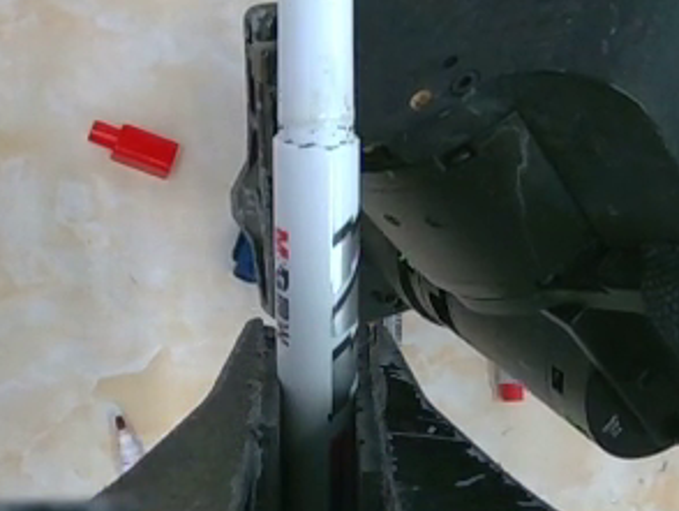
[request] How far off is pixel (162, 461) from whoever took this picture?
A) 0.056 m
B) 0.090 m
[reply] B
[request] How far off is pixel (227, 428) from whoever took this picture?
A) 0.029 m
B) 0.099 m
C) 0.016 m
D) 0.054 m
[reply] B
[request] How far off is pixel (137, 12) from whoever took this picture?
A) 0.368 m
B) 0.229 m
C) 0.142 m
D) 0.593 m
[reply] A
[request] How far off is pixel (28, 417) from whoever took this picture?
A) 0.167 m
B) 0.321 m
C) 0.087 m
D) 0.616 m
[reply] B
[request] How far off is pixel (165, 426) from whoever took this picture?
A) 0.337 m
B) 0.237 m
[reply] A
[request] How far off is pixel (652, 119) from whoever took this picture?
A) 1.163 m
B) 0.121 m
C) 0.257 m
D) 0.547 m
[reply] B
